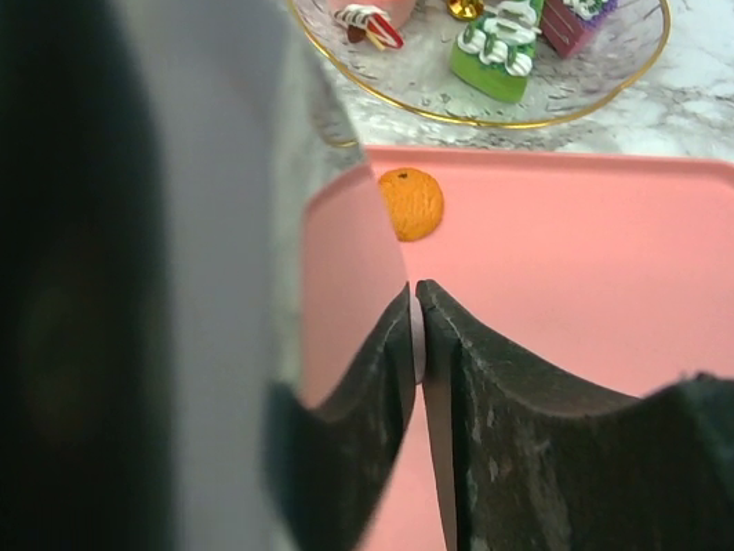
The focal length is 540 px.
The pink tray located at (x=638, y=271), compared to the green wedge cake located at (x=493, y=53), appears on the right side in the image.
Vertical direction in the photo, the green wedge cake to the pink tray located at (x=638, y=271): down.
